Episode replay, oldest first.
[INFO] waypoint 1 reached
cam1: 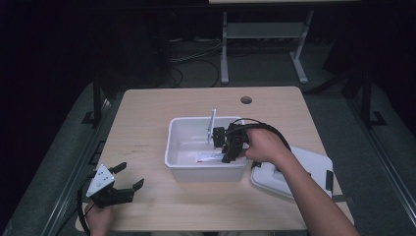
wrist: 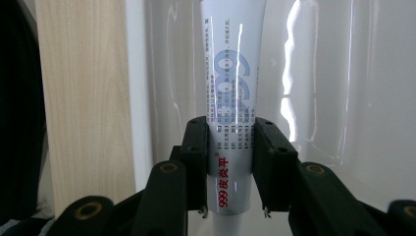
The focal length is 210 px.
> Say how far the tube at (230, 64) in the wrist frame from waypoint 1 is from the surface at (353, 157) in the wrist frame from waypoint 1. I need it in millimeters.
203
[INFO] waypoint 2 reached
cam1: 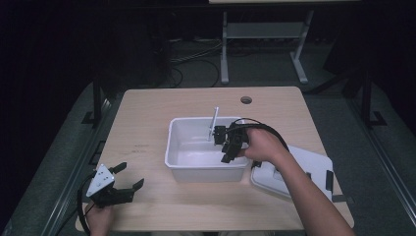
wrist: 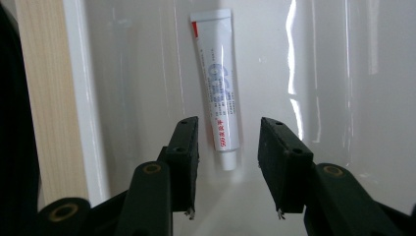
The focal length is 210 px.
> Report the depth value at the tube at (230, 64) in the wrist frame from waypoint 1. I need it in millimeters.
85
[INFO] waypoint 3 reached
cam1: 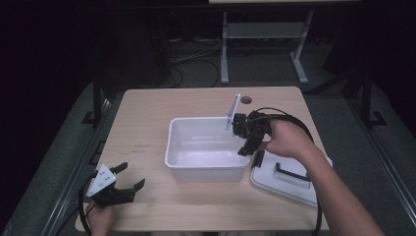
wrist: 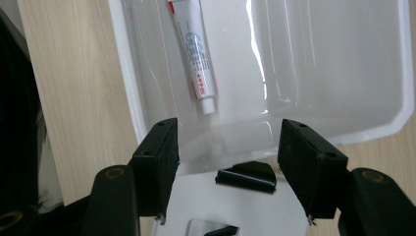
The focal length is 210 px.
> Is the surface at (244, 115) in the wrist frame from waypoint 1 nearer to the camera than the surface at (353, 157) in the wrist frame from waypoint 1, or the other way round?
surface at (244, 115) in the wrist frame from waypoint 1
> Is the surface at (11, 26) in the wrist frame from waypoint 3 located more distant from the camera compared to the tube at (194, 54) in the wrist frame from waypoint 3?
Yes.
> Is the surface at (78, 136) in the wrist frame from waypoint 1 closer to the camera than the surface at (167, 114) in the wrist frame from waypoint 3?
Yes.
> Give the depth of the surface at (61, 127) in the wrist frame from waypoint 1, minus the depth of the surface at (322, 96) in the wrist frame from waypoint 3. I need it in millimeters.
-51
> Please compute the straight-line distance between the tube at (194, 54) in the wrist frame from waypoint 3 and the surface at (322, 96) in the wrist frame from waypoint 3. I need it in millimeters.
164
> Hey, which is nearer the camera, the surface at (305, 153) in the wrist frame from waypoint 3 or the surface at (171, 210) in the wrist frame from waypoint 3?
surface at (305, 153) in the wrist frame from waypoint 3
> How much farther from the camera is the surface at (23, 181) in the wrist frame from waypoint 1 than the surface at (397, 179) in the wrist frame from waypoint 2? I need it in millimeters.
88
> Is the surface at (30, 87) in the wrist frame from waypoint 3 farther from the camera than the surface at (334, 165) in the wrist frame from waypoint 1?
Yes.
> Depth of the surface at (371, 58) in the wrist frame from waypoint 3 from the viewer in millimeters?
191
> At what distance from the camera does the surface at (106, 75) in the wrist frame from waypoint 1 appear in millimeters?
206
